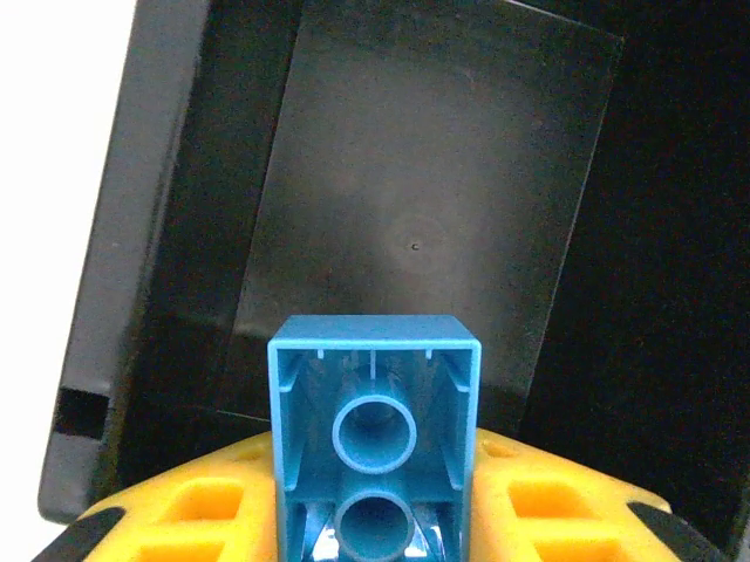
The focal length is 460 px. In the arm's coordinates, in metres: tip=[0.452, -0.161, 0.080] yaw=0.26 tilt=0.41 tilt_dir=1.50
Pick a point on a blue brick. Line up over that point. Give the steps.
Blue brick: pixel (375, 423)
Where the gripper would land: (372, 456)
Offset right in the picture ≈ 0.000 m
Offset up in the picture ≈ 0.009 m
Picture right, in the arm's axes = (cos(yaw), sin(yaw)) = (cos(0.26), sin(0.26)) = (0.966, 0.257)
Picture up, in the arm's axes = (-sin(yaw), cos(yaw)) = (-0.257, 0.966)
Move = offset right · picture right + offset up · picture up = 0.000 · (0.966, 0.257) + 0.009 · (-0.257, 0.966) = (-0.002, 0.009) m
Goal = tip + move = (0.452, -0.161) + (-0.002, 0.009) = (0.450, -0.152) m
Length of the move = √((-0.002)² + 0.009²) = 0.009 m
Lined up before the move (within 0.02 m)? 0.009 < 0.02, so yes
